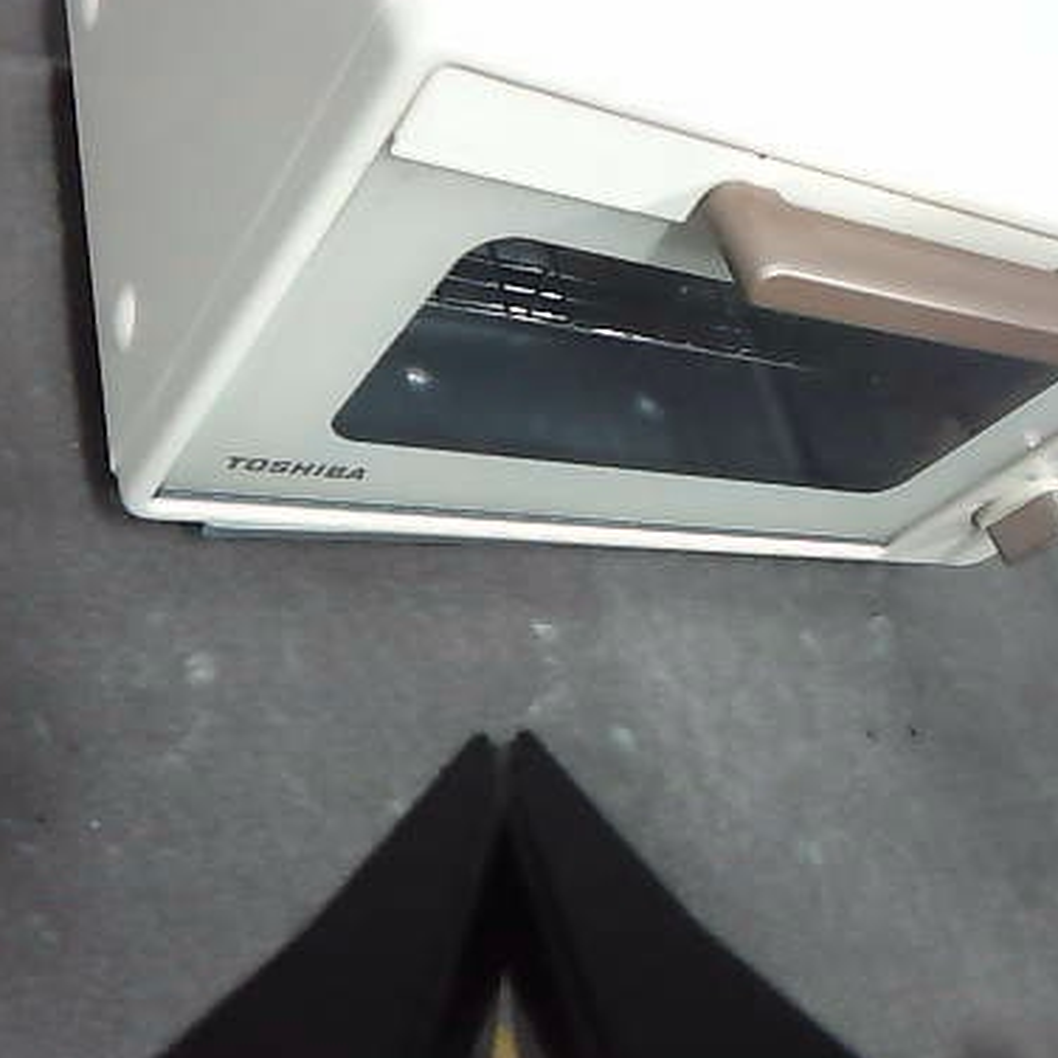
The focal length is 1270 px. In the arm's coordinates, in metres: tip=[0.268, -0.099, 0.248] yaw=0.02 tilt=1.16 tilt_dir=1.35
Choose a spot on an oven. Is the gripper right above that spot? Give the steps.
Oven: at (713, 147)
Where the gripper would land: below the picture
Offset right in the picture ≈ 0.056 m
Offset up in the picture ≈ 0.164 m
Picture right, in the arm's axes = (cos(yaw), sin(yaw)) = (cos(0.02), sin(0.02)) = (1.000, 0.020)
Picture up, in the arm's axes = (-sin(yaw), cos(yaw)) = (-0.020, 1.000)
Move = offset right × picture right + offset up × picture up = 0.056 × (1.000, 0.020) + 0.164 × (-0.020, 1.000) = (0.053, 0.165) m
Goal = tip + move = (0.268, -0.099) + (0.053, 0.165) = (0.321, 0.066) m
Distance to move = √(0.053² + 0.165²) = 0.173 m
Lined up (within 0.02 m)? 0.173 ≥ 0.02, so no
